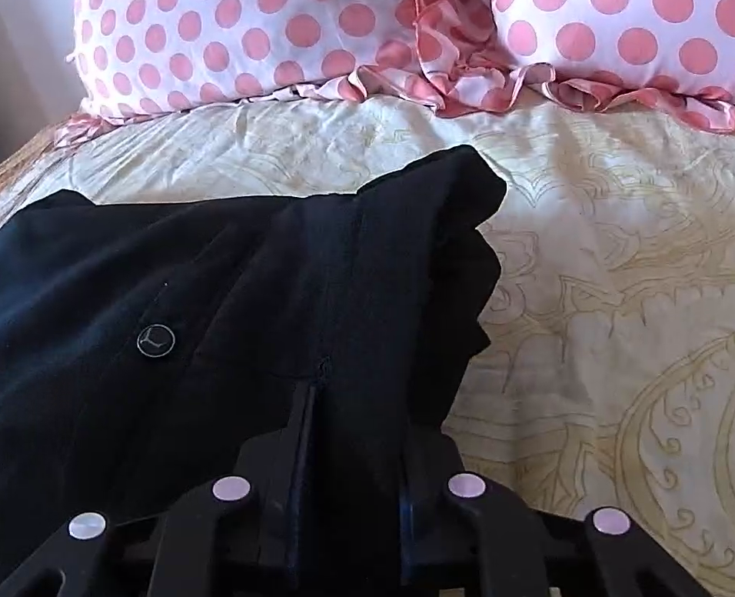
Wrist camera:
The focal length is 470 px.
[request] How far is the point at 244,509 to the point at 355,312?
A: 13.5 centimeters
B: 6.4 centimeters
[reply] B
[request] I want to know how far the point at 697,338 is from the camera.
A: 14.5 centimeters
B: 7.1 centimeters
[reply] A
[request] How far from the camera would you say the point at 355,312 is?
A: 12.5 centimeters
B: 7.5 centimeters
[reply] A
